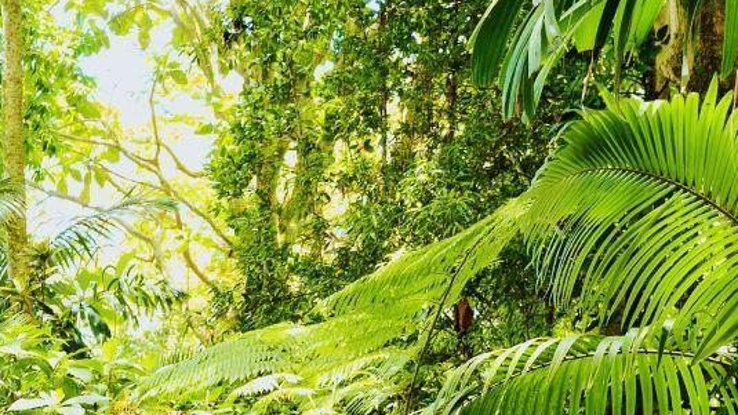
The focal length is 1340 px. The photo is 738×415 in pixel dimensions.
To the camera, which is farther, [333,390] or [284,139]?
[284,139]

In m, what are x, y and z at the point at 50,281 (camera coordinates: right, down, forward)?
(-1.55, 0.36, 6.42)

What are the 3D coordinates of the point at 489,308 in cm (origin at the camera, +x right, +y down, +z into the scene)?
(56, 48, 631)

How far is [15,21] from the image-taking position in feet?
24.8

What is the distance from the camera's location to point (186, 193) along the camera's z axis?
15.3 metres

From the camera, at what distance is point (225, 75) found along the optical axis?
39.7 ft

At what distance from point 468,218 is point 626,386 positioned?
2.98 meters

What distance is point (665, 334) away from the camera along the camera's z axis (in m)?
2.91

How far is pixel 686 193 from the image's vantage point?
3238 millimetres

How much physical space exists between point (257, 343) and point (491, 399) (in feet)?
4.80

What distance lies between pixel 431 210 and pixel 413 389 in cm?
124

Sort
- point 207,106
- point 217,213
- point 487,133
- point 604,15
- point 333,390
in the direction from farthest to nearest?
1. point 207,106
2. point 217,213
3. point 487,133
4. point 333,390
5. point 604,15

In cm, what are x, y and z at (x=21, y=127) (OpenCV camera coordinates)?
(-188, -43, 719)

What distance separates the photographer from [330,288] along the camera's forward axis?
690 centimetres

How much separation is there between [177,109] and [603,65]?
33.8ft

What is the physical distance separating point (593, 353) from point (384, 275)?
2.89 feet

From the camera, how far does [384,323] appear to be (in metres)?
3.96

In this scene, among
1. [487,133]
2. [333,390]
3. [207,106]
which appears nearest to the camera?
[333,390]

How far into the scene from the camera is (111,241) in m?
6.16

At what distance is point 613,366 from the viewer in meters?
2.91

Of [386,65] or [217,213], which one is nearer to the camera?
[386,65]

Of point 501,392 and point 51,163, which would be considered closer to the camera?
point 501,392

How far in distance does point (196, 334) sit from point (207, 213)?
4.24 metres
